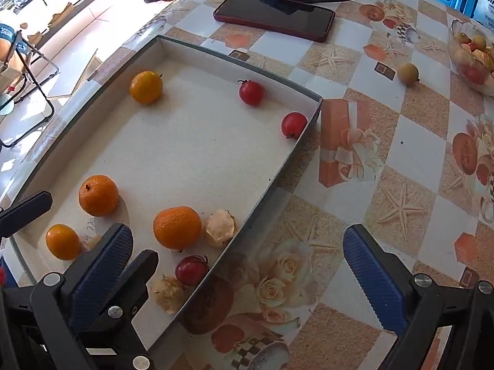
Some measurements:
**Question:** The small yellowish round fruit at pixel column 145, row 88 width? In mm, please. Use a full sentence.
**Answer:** The span of the small yellowish round fruit at pixel column 145, row 88 from edge to edge is 36 mm.

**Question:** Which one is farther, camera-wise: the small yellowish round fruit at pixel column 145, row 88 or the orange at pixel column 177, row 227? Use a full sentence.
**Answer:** As for the small yellowish round fruit at pixel column 145, row 88 and the orange at pixel column 177, row 227, the farther away is the small yellowish round fruit.

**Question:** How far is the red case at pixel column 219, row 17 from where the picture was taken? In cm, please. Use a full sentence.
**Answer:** The distance between the lens and the red case at pixel column 219, row 17 is 32.0 cm.

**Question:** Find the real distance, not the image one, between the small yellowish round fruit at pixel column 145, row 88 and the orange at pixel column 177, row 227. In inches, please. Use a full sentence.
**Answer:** Between the small yellowish round fruit at pixel column 145, row 88 and the orange at pixel column 177, row 227, the distance is 6.0 in.

